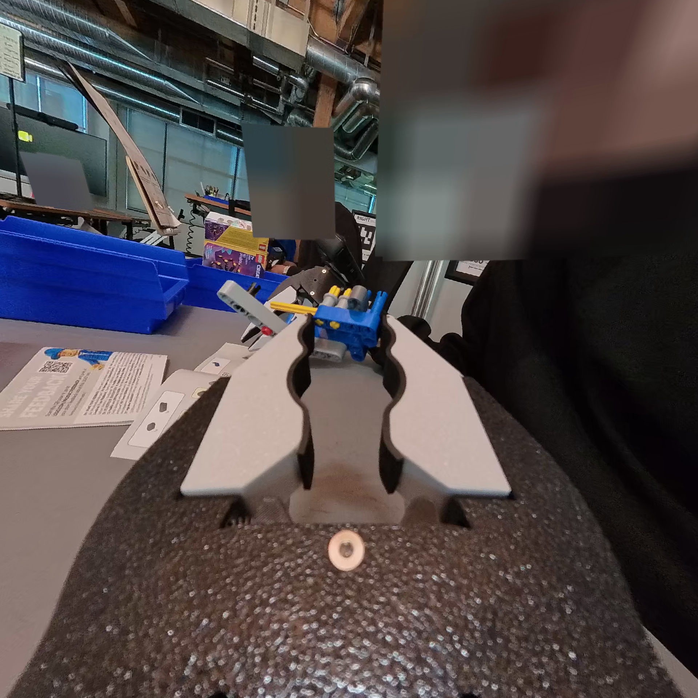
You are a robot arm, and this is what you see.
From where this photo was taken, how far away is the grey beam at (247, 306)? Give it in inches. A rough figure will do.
7 in
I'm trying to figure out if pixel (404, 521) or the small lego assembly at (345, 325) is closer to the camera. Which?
pixel (404, 521)
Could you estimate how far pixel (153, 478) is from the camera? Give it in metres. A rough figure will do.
0.06 m
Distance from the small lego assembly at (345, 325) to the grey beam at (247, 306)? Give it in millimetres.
79 mm
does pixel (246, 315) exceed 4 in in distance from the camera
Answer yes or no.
yes
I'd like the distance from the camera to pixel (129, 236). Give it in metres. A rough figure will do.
3.91 m
